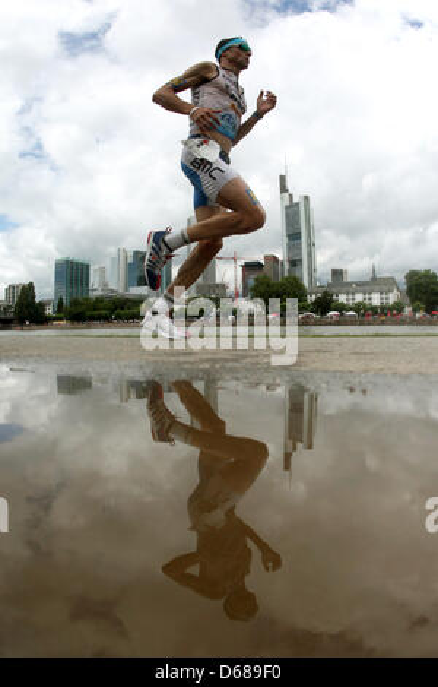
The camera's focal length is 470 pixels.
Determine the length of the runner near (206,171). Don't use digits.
One hundred fifty-one centimetres

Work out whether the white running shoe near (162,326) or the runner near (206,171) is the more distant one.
The white running shoe

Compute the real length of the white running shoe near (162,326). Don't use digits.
Thirty centimetres

